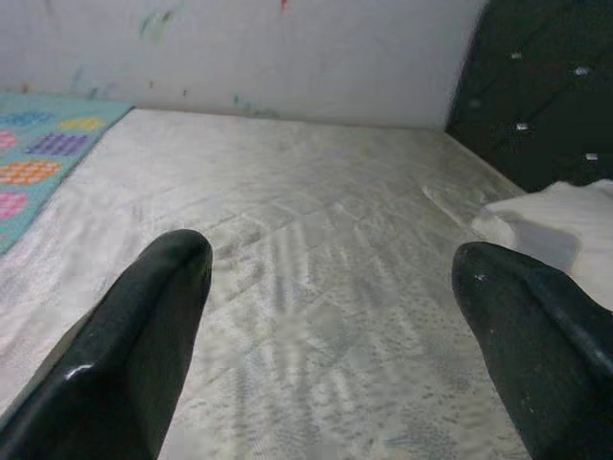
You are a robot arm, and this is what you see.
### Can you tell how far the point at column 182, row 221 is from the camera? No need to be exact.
about 77 centimeters

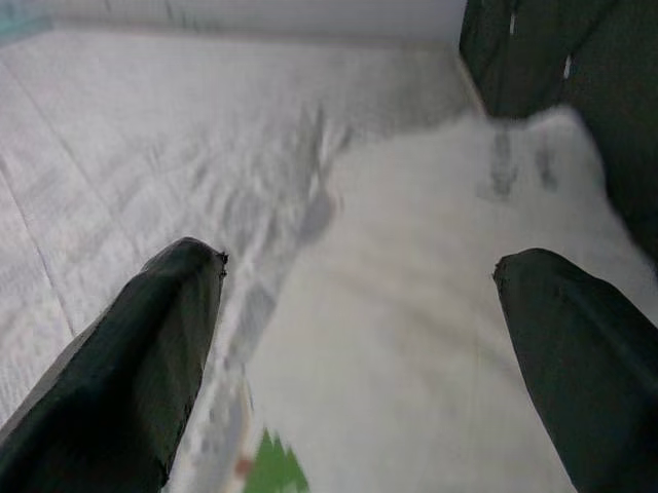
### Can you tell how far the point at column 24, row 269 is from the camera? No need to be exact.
about 49 centimeters

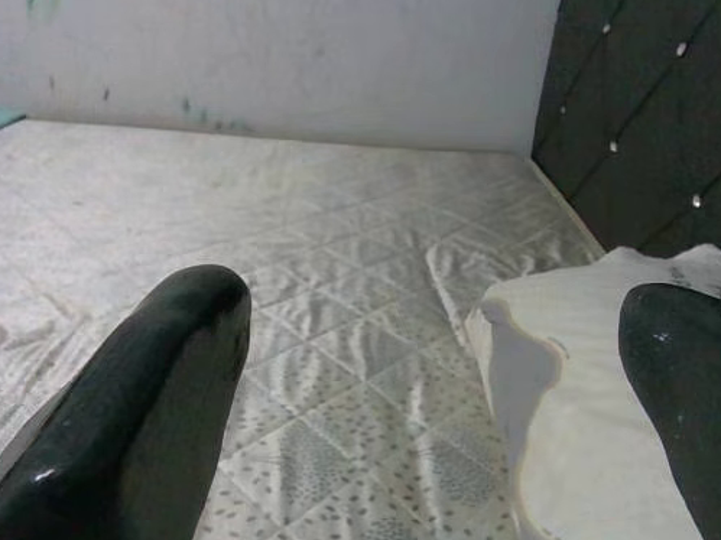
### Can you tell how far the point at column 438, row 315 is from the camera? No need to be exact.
about 79 centimeters

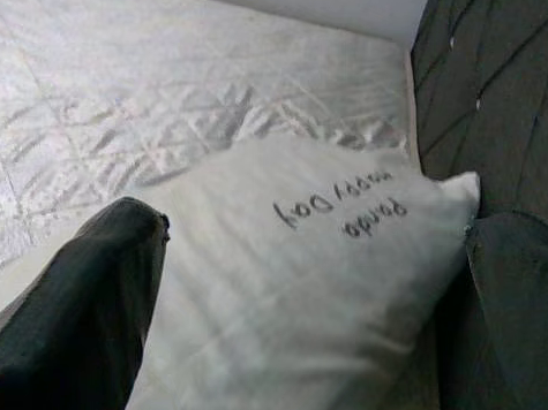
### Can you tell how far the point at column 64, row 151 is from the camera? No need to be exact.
about 67 centimeters

